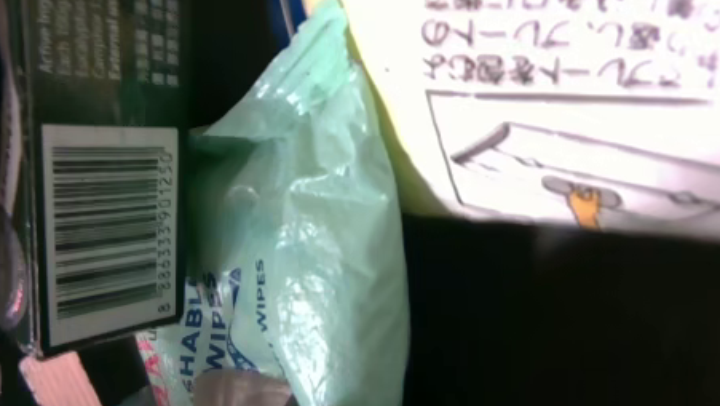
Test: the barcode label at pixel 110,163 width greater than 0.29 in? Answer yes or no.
yes
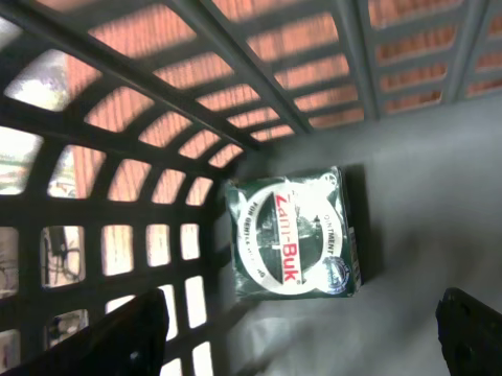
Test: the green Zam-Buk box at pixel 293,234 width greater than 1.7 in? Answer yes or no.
yes
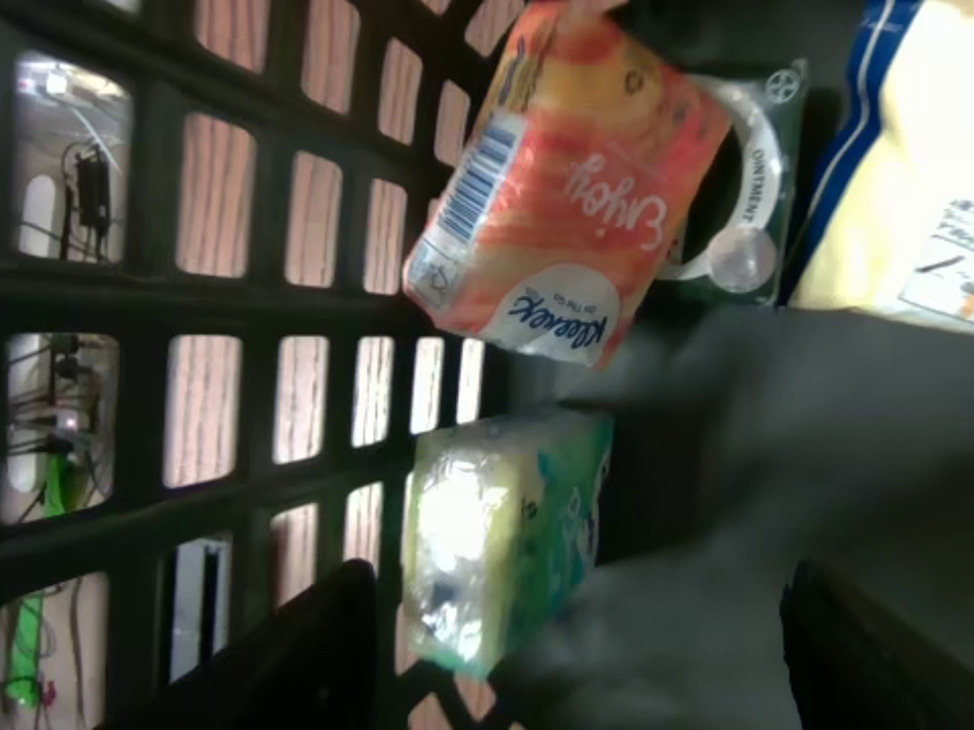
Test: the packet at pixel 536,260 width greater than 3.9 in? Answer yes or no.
no
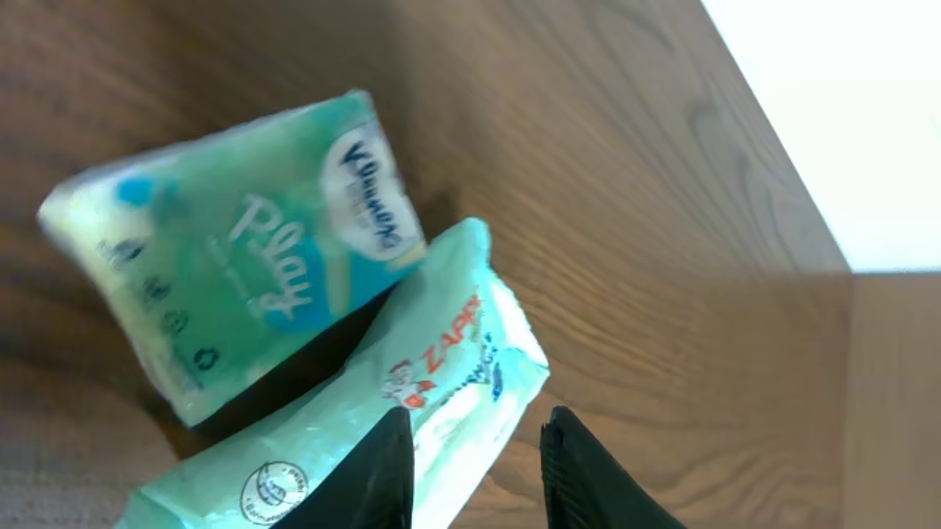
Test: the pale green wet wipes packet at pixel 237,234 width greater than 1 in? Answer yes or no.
yes
